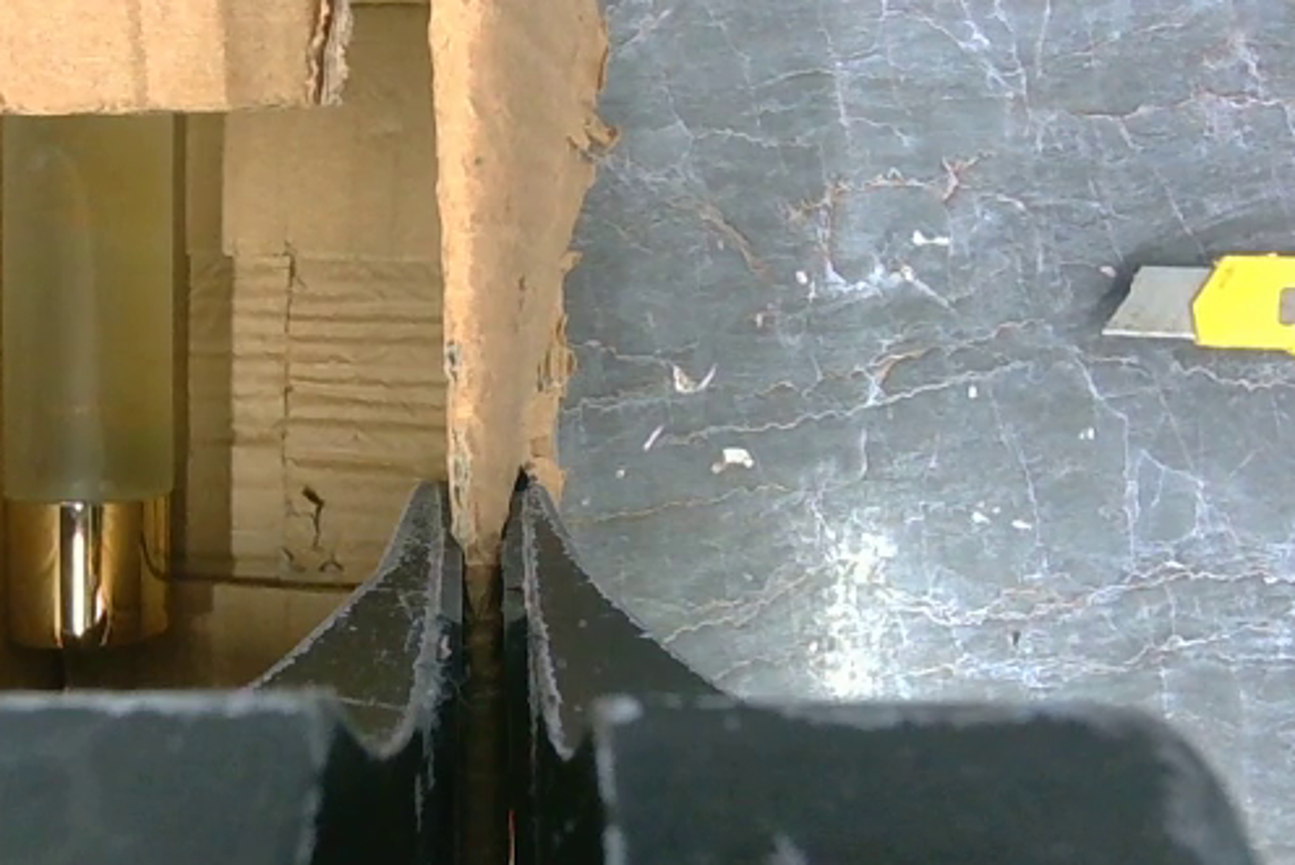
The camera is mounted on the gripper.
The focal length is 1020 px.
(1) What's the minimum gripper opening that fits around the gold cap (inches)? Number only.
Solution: 1.6
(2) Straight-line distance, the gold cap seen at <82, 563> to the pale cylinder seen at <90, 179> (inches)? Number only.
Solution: 4.1
